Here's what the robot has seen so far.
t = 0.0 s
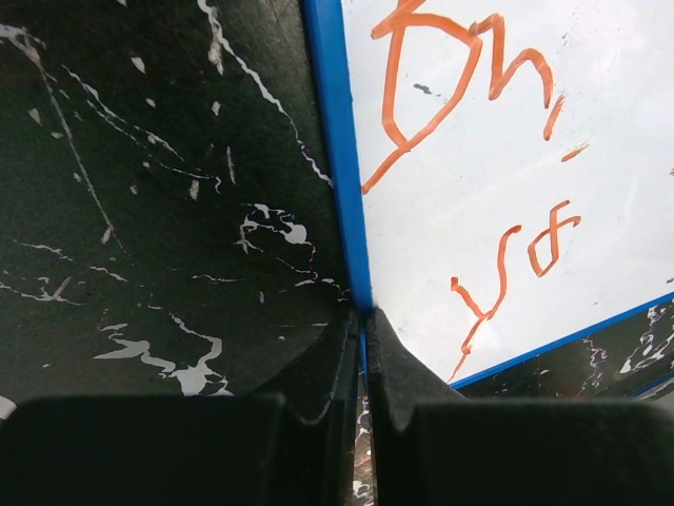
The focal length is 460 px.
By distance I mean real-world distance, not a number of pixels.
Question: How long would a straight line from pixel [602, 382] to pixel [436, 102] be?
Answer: roughly 29.0 cm

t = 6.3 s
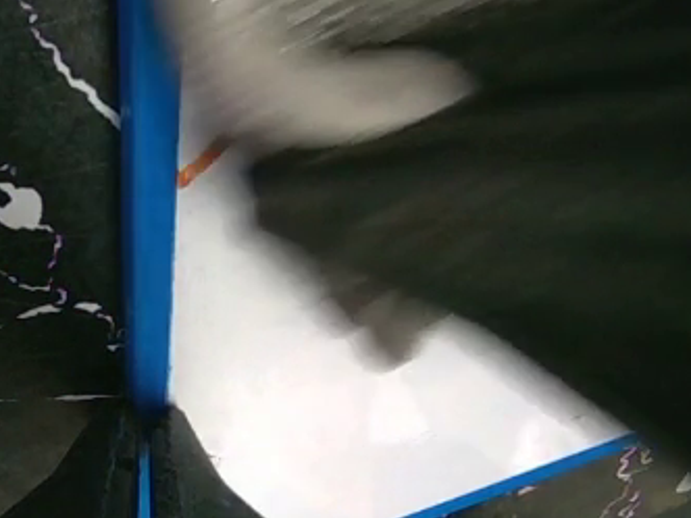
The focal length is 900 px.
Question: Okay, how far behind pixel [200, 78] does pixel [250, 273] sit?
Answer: My estimate is 2.9 cm.

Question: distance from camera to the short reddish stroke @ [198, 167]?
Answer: About 11.1 cm from the camera.

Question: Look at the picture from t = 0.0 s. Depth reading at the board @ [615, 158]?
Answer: Depth: 13.5 cm.

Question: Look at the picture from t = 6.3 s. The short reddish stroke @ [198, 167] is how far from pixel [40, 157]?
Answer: About 2.0 cm apart.

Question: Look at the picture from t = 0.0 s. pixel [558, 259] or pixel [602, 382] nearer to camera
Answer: That would be pixel [558, 259].

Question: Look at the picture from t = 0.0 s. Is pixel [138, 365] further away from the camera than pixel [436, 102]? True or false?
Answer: true

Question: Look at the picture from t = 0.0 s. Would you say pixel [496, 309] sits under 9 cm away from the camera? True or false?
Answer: false

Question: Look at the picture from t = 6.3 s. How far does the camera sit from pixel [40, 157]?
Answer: About 10.0 cm from the camera.

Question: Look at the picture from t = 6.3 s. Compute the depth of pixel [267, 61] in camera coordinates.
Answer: Pixel [267, 61] sits about 9.2 cm away.

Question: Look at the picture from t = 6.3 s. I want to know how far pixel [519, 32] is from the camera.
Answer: 9.6 cm or so.

